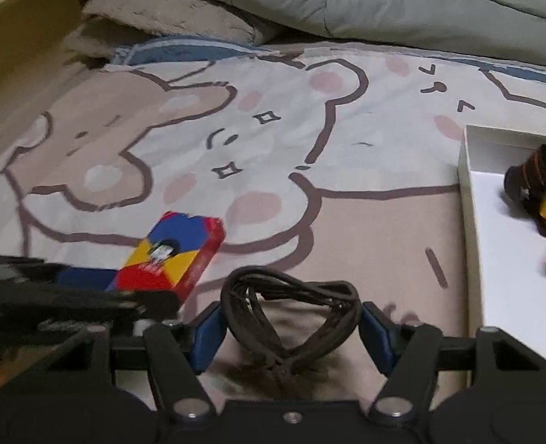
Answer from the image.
How far away does the fuzzy beige blanket near (177, 17) sit from the point where this was shot?
22.4 in
Is the surface at (122, 148) more in the foreground than the surface at (13, 88)?
yes
From the camera, how far is the surface at (151, 126)?
17.4 in
Not the pixel distance, the real one: how far is the fuzzy beige blanket near (177, 17) from the surface at (122, 148)?
13.2 in
checking depth order, the surface at (528, 231) or the surface at (229, 117) nearer the camera?
the surface at (528, 231)
